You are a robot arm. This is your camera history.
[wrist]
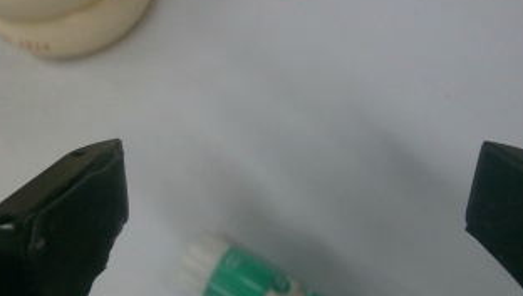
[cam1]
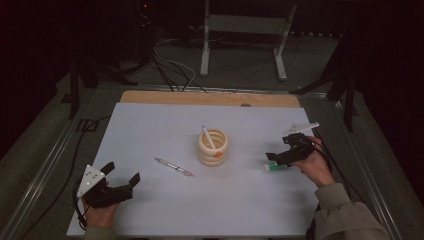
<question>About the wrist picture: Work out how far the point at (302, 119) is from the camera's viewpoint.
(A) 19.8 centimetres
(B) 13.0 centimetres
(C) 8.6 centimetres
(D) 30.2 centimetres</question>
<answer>A</answer>
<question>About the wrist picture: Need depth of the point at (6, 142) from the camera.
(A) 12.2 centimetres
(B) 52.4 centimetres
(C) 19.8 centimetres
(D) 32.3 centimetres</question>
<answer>C</answer>
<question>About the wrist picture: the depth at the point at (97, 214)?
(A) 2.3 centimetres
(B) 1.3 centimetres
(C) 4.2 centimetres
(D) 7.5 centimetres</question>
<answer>D</answer>
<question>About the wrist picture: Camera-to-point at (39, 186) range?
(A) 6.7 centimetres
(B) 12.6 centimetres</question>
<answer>A</answer>
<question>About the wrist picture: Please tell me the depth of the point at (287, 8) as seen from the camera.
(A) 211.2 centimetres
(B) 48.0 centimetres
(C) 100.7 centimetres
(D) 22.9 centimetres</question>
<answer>D</answer>
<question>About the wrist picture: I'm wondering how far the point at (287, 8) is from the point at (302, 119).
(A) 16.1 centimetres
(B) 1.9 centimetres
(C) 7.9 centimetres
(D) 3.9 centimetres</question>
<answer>C</answer>
